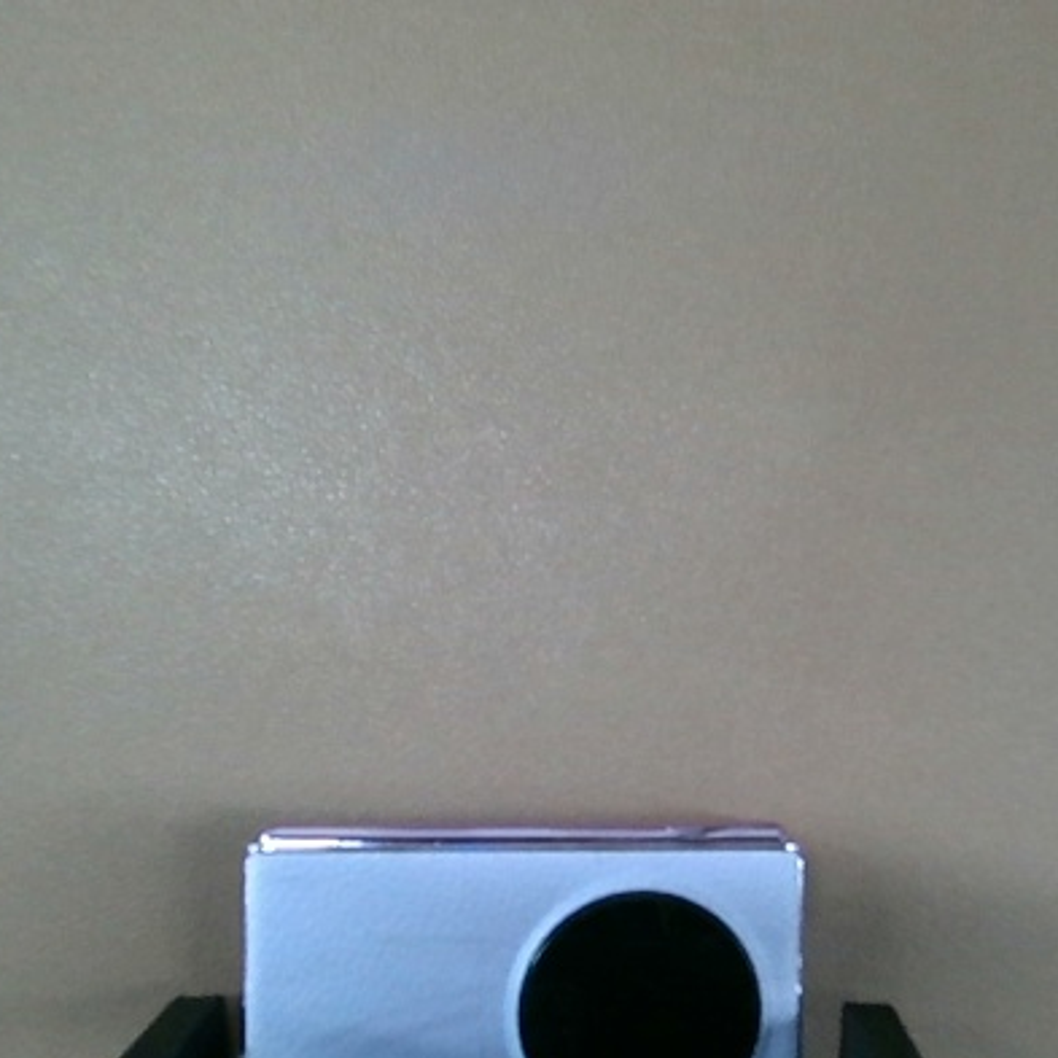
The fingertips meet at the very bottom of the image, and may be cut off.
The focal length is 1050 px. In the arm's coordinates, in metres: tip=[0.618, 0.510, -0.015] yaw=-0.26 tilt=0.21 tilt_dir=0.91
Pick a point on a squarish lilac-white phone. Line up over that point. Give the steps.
Squarish lilac-white phone: at (391, 1021)
Spot straight below the gripper: (544, 1029)
Offset right in the image ~ -0.020 m
Offset up in the image ~ 0.010 m
Image right, in the arm's axes = (cos(yaw), sin(yaw)) = (cos(-0.26), sin(-0.26)) = (0.966, -0.257)
Image up, in the arm's axes = (-sin(yaw), cos(yaw)) = (0.257, 0.966)
Move = offset right * image right + offset up * image up = -0.020 * (0.966, -0.257) + 0.010 * (0.257, 0.966) = (-0.017, 0.015) m
Goal = tip + move = (0.618, 0.510) + (-0.017, 0.015) = (0.601, 0.525) m
Length of the move = sqrt((-0.017)**2 + 0.015**2) = 0.023 m
Lined up already (within 0.02 m)? 0.023 >= 0.02, so no
